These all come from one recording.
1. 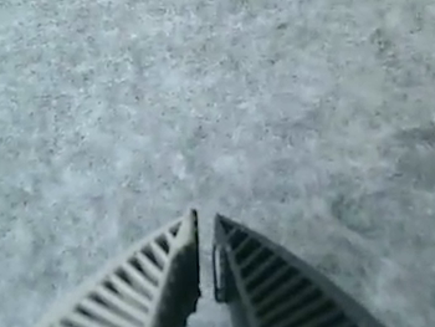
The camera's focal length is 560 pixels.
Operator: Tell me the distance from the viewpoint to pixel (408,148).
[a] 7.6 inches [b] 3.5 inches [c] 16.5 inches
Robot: a
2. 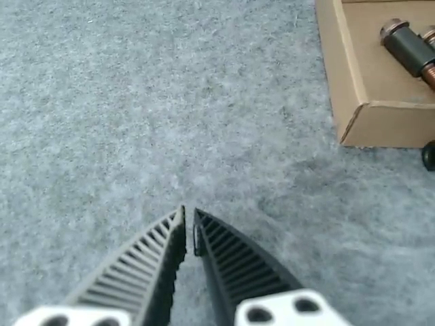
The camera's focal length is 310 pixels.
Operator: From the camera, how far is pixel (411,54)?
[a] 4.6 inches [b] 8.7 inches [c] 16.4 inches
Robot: b
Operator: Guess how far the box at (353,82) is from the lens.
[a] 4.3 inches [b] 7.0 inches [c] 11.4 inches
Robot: b
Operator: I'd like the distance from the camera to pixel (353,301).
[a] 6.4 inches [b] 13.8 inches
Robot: a
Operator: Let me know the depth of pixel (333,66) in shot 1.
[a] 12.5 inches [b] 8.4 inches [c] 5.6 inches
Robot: b
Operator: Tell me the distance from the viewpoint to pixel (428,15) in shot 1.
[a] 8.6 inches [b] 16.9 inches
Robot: a
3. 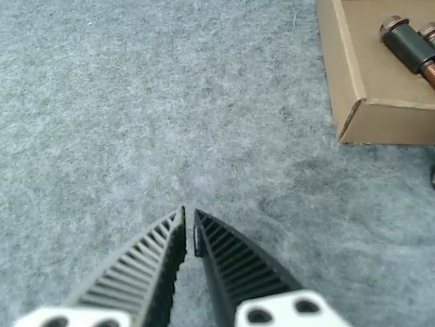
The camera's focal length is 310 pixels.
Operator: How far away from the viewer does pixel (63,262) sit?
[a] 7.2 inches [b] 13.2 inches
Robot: a
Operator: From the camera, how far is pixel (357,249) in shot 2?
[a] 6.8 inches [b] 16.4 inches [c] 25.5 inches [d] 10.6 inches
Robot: a
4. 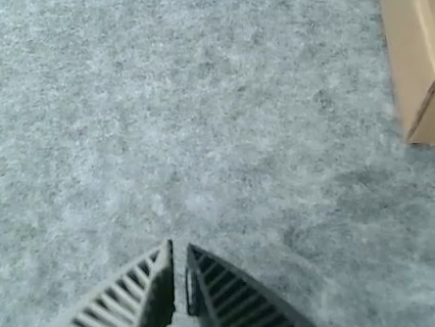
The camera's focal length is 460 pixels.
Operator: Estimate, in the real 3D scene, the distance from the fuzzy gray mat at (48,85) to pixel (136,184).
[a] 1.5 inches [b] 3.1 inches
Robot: b
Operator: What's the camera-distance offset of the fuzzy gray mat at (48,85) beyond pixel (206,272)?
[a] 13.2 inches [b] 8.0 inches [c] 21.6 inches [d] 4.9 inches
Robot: d
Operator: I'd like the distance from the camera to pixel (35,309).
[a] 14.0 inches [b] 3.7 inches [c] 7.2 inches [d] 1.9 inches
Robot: c
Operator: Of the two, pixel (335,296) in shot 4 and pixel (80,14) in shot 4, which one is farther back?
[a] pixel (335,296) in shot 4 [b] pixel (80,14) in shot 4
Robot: b
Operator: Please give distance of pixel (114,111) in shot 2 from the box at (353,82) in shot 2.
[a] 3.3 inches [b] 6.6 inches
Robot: b
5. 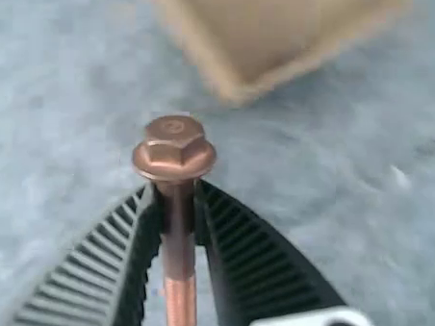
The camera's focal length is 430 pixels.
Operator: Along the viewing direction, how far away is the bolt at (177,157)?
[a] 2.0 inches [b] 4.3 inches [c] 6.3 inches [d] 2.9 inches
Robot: b
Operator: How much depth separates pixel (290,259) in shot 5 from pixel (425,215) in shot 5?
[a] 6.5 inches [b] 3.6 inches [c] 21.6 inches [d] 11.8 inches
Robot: b
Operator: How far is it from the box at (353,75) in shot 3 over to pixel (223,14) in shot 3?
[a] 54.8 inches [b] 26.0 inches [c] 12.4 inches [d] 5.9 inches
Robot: d
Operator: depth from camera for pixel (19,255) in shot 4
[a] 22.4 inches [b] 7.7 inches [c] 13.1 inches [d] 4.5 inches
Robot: b
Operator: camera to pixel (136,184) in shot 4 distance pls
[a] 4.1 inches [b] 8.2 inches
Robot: b
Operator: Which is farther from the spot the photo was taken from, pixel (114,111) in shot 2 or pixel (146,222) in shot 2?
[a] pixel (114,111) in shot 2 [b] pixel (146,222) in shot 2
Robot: a
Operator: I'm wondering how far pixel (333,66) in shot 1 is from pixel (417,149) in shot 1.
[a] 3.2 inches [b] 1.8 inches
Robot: b
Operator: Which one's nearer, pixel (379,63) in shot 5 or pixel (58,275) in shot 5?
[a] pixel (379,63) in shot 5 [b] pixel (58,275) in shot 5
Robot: b
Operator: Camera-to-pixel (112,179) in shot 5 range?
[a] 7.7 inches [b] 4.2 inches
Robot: a
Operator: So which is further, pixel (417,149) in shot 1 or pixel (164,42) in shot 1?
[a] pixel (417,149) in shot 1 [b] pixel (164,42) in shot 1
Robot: b
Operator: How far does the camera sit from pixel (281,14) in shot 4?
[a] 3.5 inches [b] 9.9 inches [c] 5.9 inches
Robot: b
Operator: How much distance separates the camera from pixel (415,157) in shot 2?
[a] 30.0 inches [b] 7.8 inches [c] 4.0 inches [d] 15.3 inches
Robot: b
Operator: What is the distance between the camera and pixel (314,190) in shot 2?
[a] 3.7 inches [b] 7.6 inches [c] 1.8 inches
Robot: b
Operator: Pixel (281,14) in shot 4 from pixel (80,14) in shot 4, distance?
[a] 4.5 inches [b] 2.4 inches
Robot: a
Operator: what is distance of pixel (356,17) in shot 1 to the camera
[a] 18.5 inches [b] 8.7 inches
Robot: b
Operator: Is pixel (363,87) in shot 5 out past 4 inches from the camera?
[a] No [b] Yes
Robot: b
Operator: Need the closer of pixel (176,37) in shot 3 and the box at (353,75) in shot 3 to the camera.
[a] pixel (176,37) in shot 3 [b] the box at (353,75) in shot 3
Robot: b
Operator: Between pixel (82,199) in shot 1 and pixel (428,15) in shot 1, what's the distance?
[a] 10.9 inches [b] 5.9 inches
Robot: b
